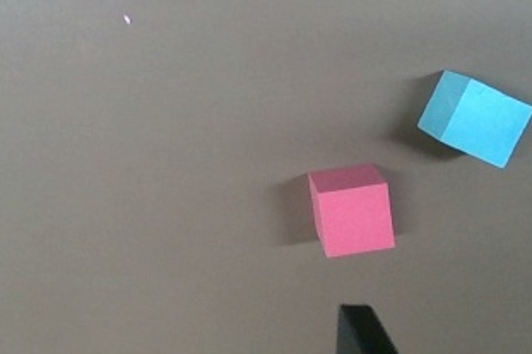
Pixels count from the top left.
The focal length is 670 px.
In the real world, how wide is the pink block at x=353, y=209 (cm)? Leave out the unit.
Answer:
6.3
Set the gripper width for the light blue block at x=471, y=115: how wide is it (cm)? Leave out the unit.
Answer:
7.9
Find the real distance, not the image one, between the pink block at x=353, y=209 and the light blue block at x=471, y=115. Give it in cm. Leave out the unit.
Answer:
12.7
